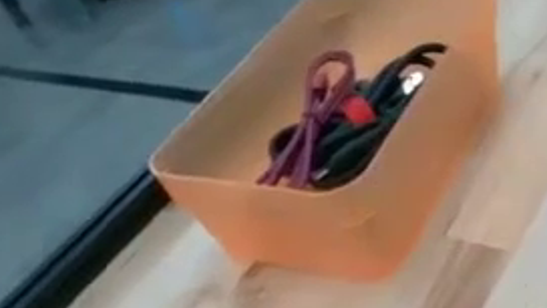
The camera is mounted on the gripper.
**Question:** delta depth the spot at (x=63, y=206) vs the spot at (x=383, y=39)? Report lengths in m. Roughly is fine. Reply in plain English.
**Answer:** Close to 1.9 m.

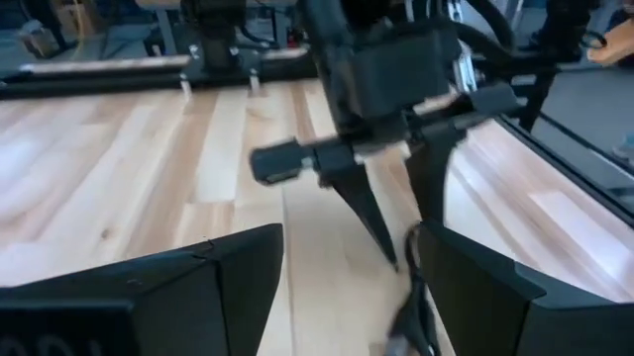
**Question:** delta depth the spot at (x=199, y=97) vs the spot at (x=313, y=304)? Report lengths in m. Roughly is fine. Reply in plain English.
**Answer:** Close to 0.3 m.

